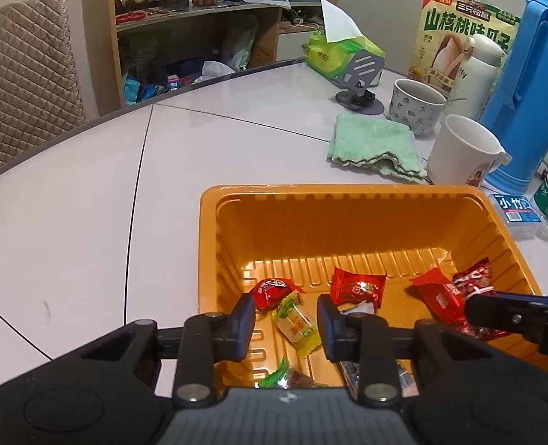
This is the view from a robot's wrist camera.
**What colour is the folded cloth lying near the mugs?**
The cloth is pale green.

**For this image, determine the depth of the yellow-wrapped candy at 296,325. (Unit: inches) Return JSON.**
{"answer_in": 8.9}

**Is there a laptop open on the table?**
No, there isn't.

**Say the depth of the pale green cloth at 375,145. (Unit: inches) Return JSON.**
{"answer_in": 15.0}

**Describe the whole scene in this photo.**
Black gripper fingers reach over an orange plastic bin holding several small wrapped items, on a white table. Behind the bin are a folded cloth, a white mug, a patterned cup and some packages. Part of a blue object shows at the right edge, and there is wooden furniture in the background.

